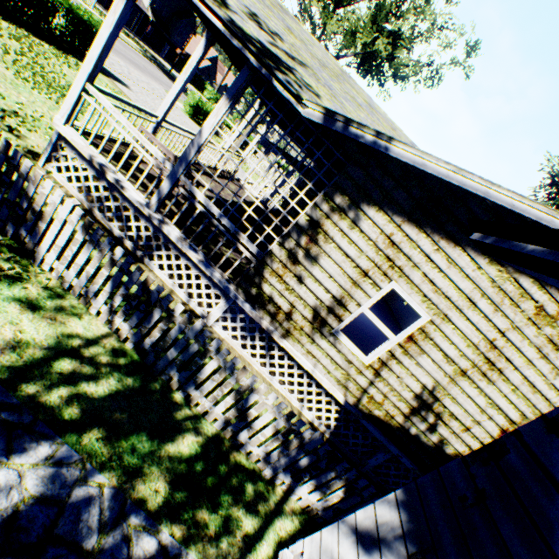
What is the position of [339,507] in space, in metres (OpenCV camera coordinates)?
(0.96, 3.67, 4.49)

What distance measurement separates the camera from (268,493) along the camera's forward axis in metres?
4.46

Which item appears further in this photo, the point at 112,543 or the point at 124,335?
the point at 124,335

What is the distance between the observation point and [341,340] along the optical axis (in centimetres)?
580

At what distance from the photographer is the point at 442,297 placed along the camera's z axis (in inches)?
205

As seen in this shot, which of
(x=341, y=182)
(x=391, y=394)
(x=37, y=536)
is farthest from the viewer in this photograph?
(x=391, y=394)

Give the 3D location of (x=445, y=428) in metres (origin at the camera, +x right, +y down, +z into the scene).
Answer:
(3.50, 3.15, 5.91)

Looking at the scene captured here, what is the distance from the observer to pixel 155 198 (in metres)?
5.77

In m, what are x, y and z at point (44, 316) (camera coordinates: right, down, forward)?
(-3.29, 0.52, 3.90)

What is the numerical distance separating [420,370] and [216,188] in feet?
30.5

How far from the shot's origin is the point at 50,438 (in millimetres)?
3045

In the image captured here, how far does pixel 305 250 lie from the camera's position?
17.9 feet

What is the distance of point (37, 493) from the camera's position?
8.84 ft

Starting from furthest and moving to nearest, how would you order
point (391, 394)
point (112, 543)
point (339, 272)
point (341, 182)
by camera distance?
point (391, 394), point (339, 272), point (341, 182), point (112, 543)

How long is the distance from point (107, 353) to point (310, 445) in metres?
3.37

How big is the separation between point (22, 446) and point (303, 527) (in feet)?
13.5

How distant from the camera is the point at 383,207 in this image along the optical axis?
4996 millimetres

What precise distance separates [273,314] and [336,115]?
378 centimetres

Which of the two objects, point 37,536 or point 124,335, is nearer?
point 37,536

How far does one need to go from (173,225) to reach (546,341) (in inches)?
296

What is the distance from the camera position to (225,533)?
11.9ft

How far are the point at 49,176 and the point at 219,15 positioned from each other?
15.7 feet
